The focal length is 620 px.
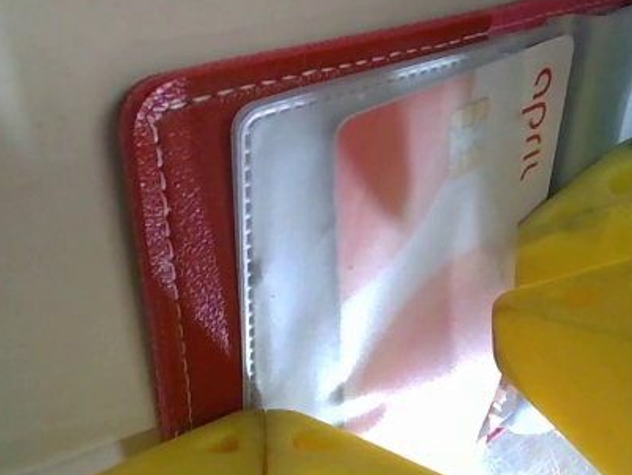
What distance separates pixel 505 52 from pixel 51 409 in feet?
0.268

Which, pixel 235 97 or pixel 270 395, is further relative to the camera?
pixel 270 395

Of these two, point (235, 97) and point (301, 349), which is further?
point (301, 349)

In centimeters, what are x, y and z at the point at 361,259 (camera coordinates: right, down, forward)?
(0.6, 0.3, 9.2)

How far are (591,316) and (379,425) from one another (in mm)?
43

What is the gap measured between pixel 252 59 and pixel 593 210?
6.9 cm

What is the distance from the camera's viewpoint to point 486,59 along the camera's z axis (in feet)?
0.309

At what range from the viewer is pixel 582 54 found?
110mm

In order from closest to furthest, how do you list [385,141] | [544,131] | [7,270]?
[7,270]
[385,141]
[544,131]

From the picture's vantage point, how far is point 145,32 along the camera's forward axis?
6.2cm

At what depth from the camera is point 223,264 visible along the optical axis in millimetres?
76

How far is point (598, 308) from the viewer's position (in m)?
0.088

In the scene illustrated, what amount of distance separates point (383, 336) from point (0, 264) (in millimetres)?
61

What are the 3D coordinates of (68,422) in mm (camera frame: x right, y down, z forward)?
(-31, 23, 75)

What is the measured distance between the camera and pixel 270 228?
0.256ft

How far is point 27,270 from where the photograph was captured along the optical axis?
0.209ft

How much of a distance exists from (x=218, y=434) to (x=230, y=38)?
51 mm

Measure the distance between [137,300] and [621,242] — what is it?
80 mm

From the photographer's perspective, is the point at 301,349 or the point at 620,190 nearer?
the point at 301,349

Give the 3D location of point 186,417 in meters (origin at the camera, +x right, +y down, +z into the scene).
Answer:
(-0.018, 0.024, 0.084)

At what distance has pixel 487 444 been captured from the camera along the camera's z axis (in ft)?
0.496

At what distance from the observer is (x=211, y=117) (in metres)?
0.068

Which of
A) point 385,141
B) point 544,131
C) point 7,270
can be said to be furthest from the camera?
point 544,131
